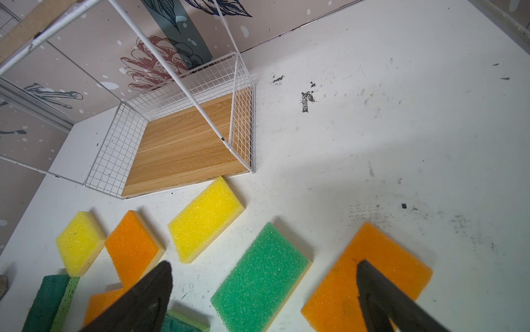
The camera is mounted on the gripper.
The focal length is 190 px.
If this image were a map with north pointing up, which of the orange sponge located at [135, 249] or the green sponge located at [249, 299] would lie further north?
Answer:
the orange sponge
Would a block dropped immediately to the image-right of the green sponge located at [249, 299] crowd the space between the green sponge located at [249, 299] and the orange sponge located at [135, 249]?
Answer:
no
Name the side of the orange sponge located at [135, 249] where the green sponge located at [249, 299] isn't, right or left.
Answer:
left
